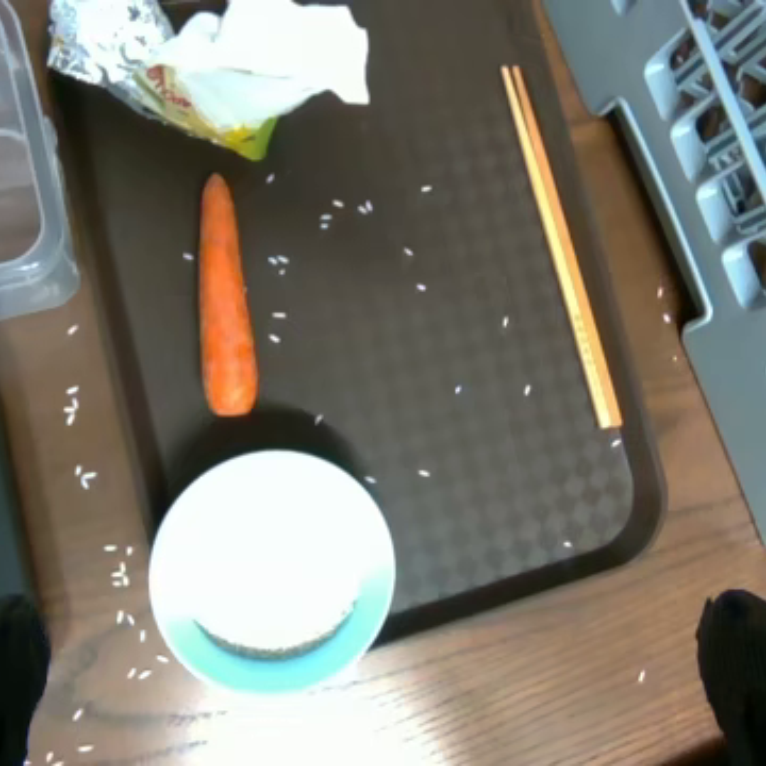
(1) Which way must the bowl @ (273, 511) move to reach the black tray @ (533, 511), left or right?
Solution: right
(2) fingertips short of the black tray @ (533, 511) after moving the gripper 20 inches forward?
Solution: no
